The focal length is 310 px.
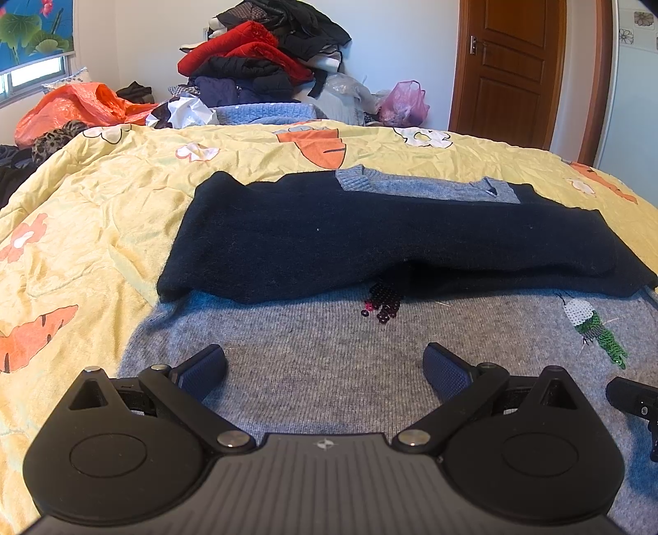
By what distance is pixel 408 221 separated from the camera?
7.87 inches

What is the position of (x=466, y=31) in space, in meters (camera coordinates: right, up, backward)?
(0.962, 1.640, -1.435)

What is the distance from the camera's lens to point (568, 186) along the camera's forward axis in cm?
34.9

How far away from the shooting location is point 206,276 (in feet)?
0.546

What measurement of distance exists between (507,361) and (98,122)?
823 mm

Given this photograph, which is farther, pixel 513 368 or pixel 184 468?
pixel 513 368

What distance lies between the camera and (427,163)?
1.162 feet

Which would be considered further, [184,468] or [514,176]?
[514,176]

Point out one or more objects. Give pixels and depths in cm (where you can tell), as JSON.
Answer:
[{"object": "grey collar", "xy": [423, 187], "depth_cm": 29.6}, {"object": "orange plastic bag", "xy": [78, 107]}, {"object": "grey knit sweater", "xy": [312, 350], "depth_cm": 14.5}, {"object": "brown door", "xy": [510, 70], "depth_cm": 153.8}, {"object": "pink bag", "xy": [405, 103], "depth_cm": 160.0}, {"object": "yellow bedspread", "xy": [90, 230], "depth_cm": 23.3}]

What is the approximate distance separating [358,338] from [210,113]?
2.109 ft

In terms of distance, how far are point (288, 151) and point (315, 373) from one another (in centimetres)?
29.1

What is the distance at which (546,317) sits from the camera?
6.24 inches

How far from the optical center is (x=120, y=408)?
2.47 inches

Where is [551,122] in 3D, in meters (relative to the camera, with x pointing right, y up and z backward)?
(1.784, 1.189, -1.699)

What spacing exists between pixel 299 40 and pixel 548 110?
6.228 feet

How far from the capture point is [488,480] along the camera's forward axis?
0.043 meters

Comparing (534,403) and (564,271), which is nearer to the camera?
(534,403)

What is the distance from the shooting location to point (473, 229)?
0.204 meters
